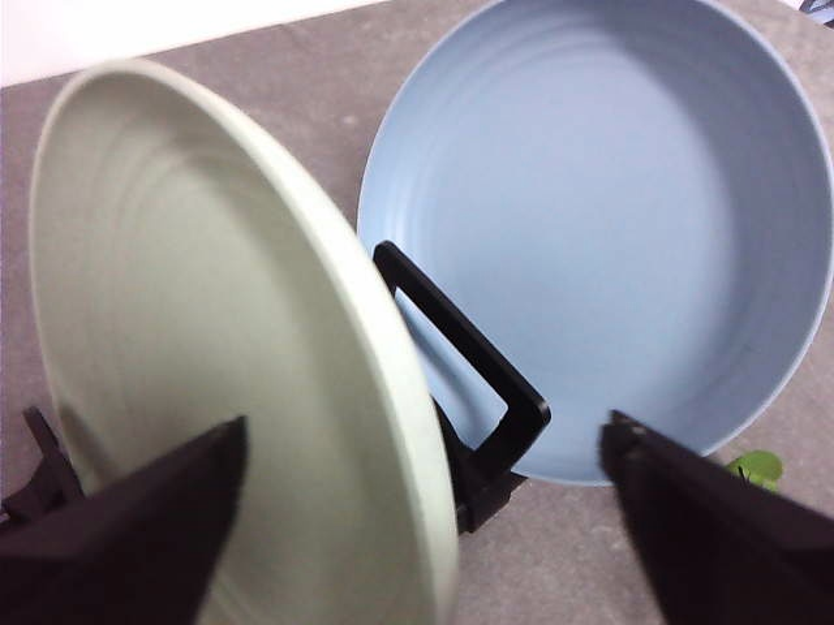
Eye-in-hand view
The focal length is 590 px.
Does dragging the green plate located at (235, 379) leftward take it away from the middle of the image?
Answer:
yes
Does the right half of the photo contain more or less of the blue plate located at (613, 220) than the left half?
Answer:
more
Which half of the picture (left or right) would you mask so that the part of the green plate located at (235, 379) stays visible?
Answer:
right
